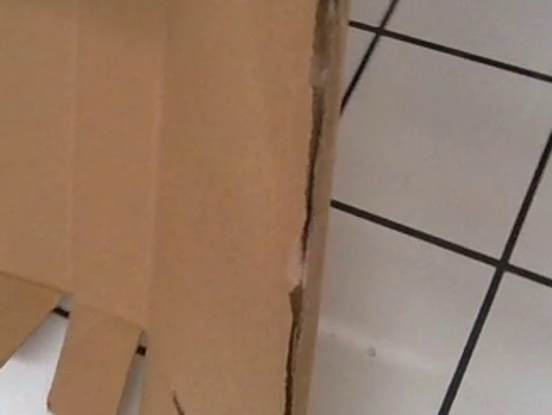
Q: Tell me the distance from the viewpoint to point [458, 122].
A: approx. 32.8 cm
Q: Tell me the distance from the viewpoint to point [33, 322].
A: approx. 29.8 cm
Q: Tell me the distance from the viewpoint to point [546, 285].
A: approx. 28.7 cm
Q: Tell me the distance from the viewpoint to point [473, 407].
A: approx. 26.9 cm
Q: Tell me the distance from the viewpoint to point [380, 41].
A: approx. 35.6 cm
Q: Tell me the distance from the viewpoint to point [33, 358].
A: approx. 30.8 cm
